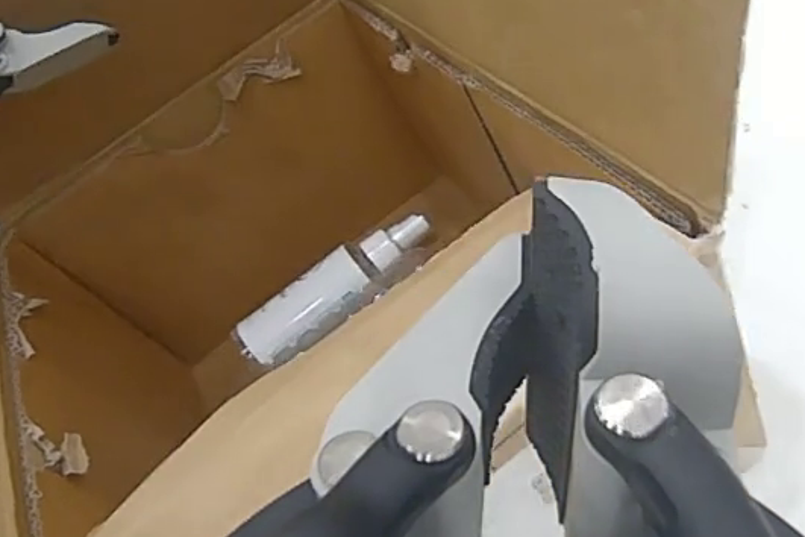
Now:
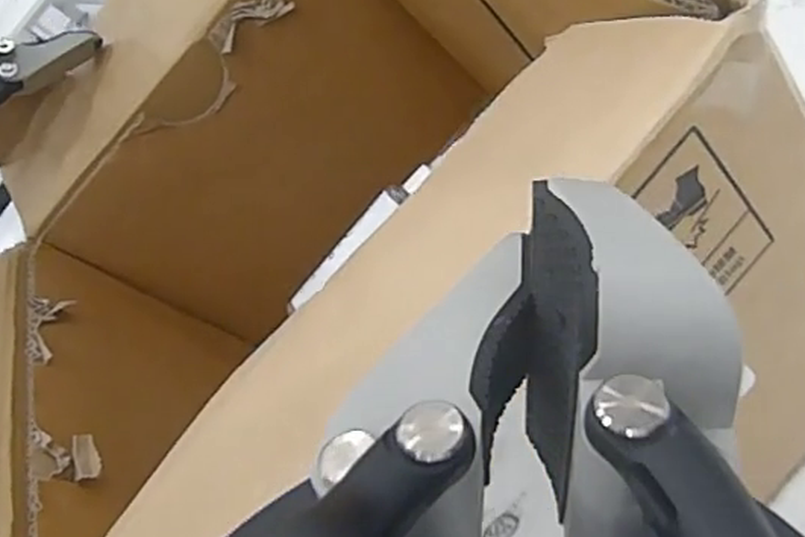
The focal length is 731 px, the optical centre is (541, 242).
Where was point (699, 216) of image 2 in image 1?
hidden
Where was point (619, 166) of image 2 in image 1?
hidden
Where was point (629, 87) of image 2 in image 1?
hidden
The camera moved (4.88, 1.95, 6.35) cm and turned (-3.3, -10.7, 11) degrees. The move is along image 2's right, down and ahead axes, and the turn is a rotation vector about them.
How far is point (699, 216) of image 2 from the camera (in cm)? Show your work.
In image 1: hidden, so can't triangulate
Depth ≈ 17.2 cm
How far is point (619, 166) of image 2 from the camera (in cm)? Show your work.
In image 1: hidden, so can't triangulate
Depth ≈ 15.5 cm
